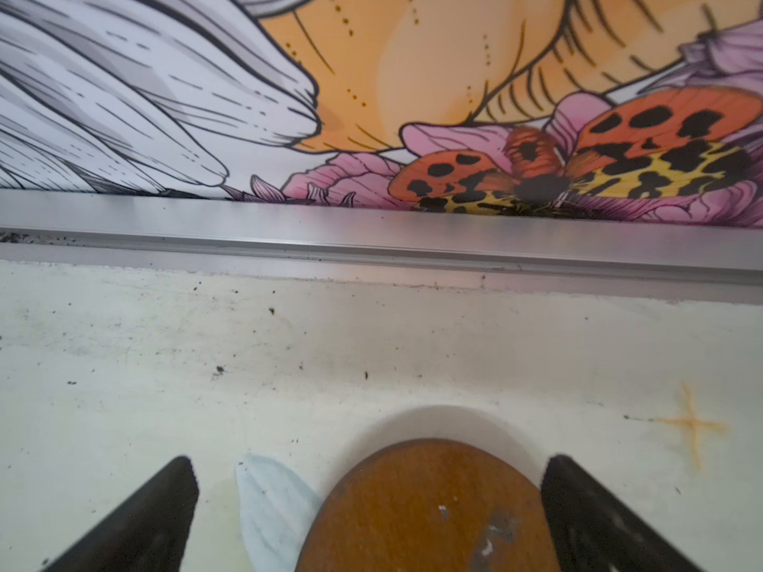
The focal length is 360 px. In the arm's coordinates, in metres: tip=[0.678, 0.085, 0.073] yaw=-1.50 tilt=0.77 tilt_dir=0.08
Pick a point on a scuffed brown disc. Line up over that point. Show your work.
Scuffed brown disc: pixel (431, 509)
Going straight down, the gripper lands at: (367, 445)
Offset right in the image ≈ 0.024 m
Offset up in the image ≈ -0.020 m
Image right, in the arm's axes = (cos(yaw), sin(yaw)) = (cos(-1.50), sin(-1.50)) = (0.071, -0.997)
Image up, in the arm's axes = (-sin(yaw), cos(yaw)) = (0.997, 0.071)
Move = offset right × image right + offset up × image up = 0.024 × (0.071, -0.997) + (-0.020) × (0.997, 0.071) = (-0.018, -0.025) m
Goal = tip + move = (0.678, 0.085) + (-0.018, -0.025) = (0.660, 0.060) m
Distance to move = √((-0.018)² + (-0.025)²) = 0.031 m
Lined up before the move (within 0.02 m)? 0.031 ≥ 0.02, so no
